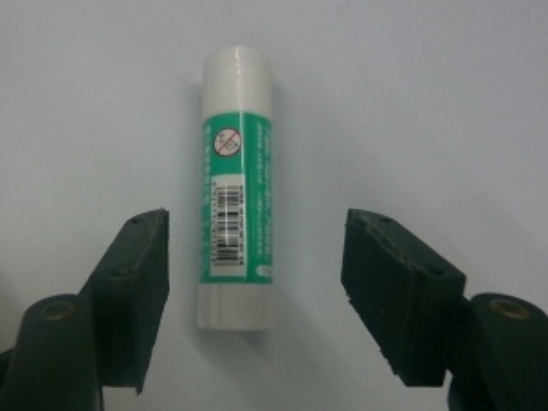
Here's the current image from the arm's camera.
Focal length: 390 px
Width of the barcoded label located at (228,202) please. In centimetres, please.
1.0 cm
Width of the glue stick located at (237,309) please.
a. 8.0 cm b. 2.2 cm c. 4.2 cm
b
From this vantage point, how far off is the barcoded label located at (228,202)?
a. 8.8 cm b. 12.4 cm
b
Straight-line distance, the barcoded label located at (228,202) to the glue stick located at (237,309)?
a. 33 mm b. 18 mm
a
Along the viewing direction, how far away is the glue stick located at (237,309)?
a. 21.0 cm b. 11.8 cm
b
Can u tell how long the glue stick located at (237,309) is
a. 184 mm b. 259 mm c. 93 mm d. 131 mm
c
